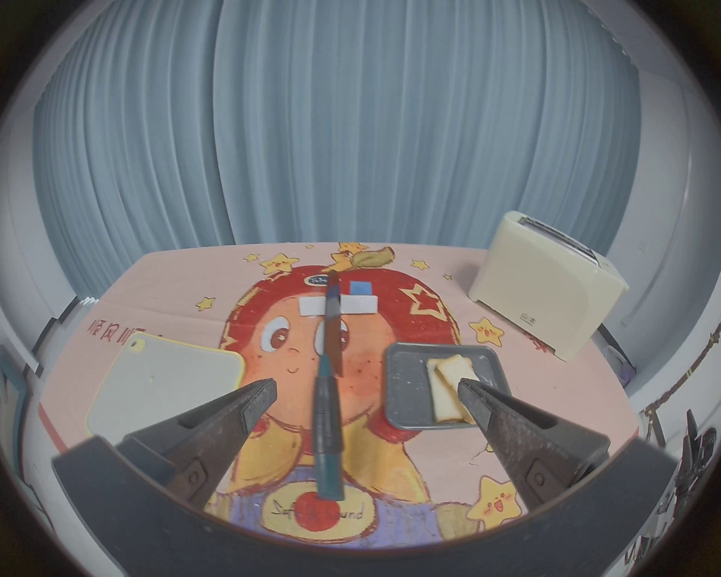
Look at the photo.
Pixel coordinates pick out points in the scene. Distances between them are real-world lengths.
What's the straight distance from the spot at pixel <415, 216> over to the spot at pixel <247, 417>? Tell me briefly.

Around 1073 millimeters, point to point.

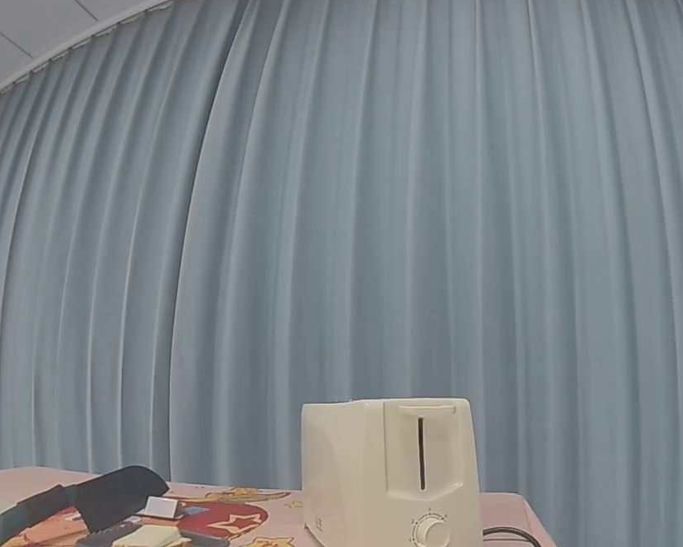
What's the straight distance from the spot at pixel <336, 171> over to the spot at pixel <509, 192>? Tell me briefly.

Around 577 millimeters, point to point.

